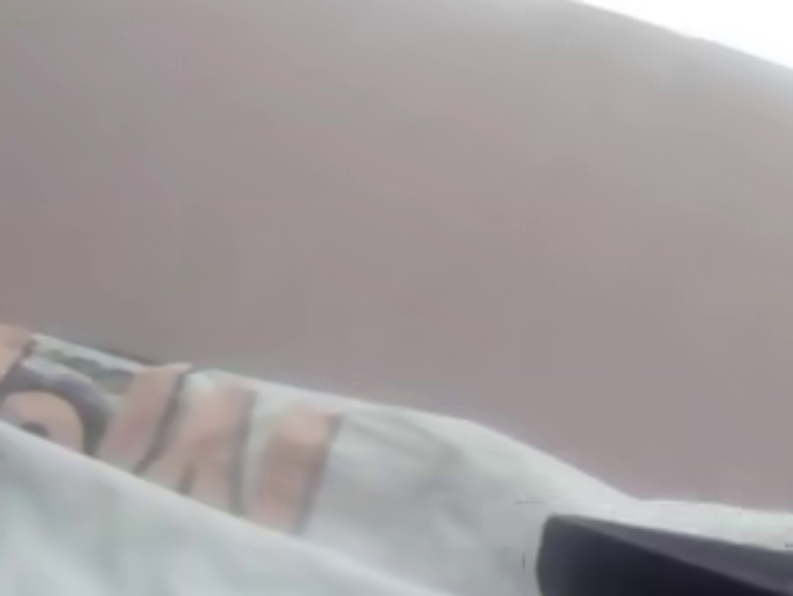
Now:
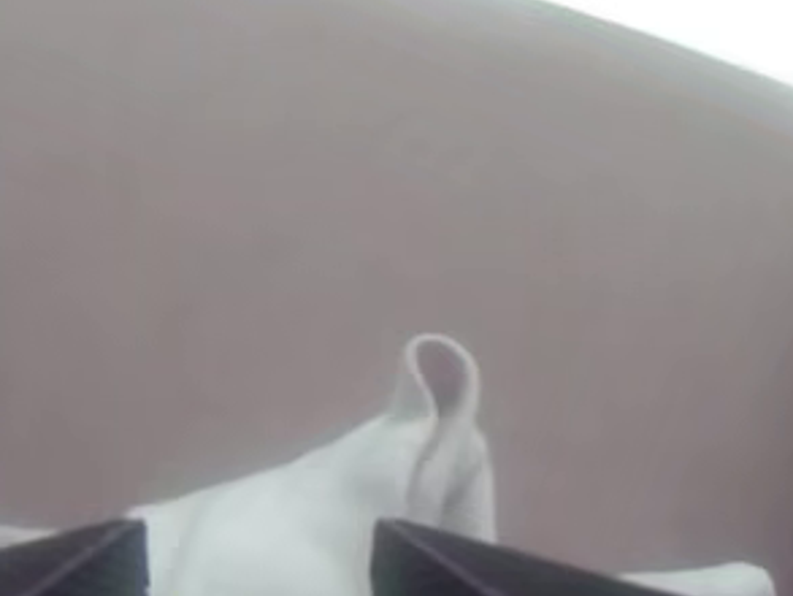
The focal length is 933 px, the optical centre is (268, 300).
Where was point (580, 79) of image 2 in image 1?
out of view
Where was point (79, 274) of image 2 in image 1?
[690, 314]
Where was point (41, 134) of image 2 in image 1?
[657, 209]
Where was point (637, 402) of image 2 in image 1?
out of view
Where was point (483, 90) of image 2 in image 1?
out of view
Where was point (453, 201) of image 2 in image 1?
out of view
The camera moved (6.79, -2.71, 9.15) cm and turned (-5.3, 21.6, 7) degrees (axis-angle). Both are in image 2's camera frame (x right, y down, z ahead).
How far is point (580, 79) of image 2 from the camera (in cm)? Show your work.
Same point in image 1: out of view, so can't triangulate
Depth by eye ≈ 25.1 cm
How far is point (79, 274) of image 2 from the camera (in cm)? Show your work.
Same point in image 1: (690, 314)
Lens distortion: too large to triangulate
Depth by eye ≈ 22.0 cm
